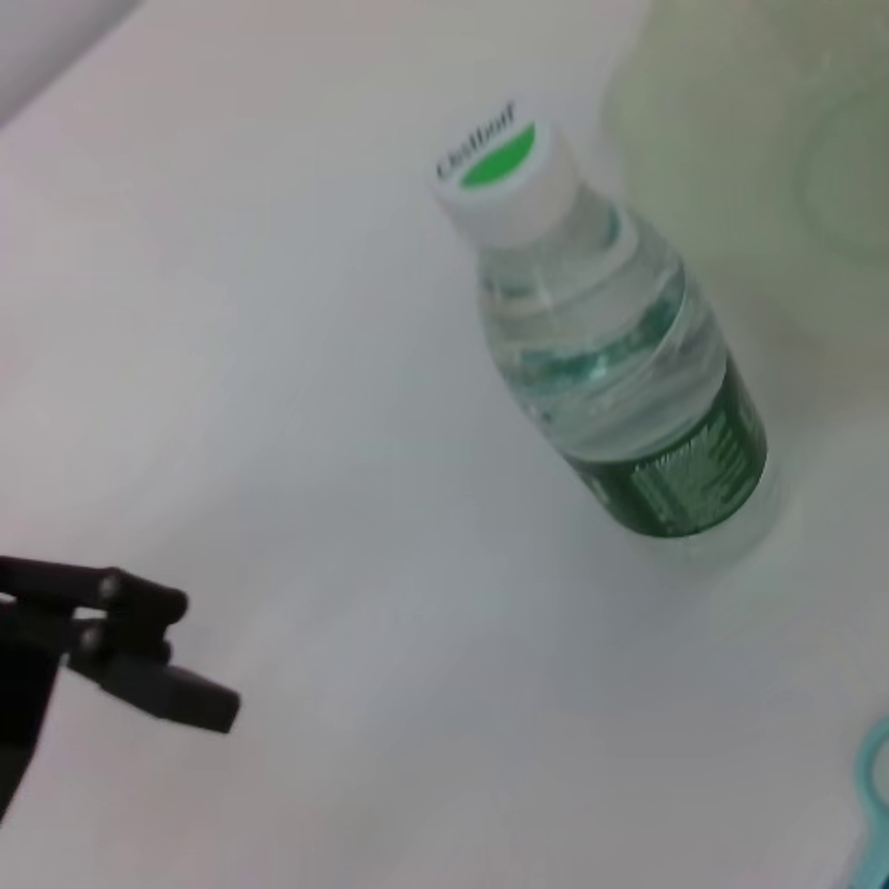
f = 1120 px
1. How wide is the bottle, for grasping purposes, in cm?
5.6 centimeters
